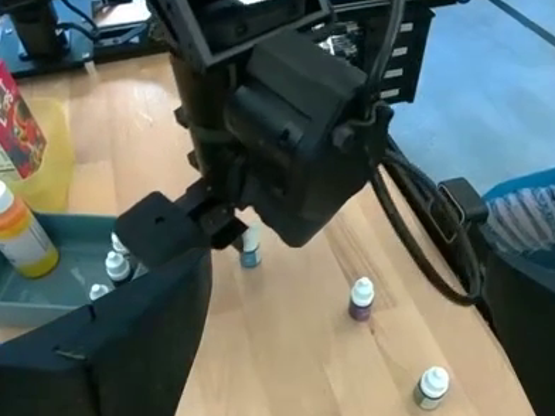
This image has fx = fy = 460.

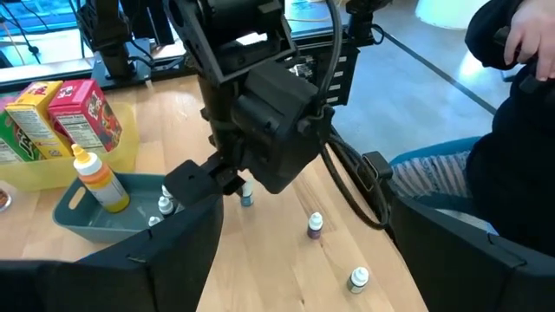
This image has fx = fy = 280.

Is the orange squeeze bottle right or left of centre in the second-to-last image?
left
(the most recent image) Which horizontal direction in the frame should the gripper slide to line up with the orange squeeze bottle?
left
